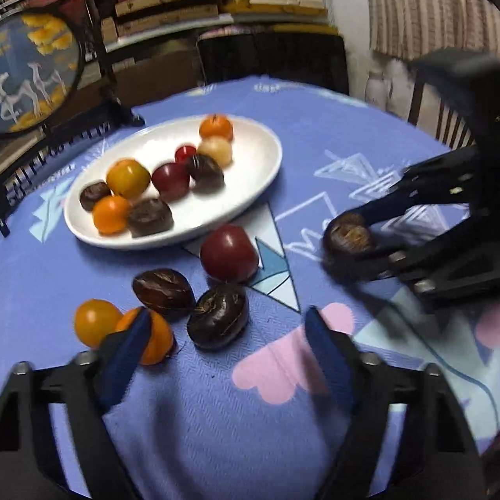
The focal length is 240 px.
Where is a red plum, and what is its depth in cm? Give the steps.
Pixel: (229, 253)
Opposite edges: (214, 230), (243, 283)
Size in the image = sqrt((243 - 214)^2 + (283 - 230)^2) = 60 px
Physical size: about 4.0 cm
Depth = focal length * physical size / size in the image = 240 * 4.0 / 60 = 16.0 cm
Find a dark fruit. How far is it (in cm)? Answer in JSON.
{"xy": [218, 321], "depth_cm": 12.2}
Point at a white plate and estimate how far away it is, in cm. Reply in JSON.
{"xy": [254, 174], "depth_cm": 24.7}
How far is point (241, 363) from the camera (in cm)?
13.4
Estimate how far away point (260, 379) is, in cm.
12.6
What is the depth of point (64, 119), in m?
0.88
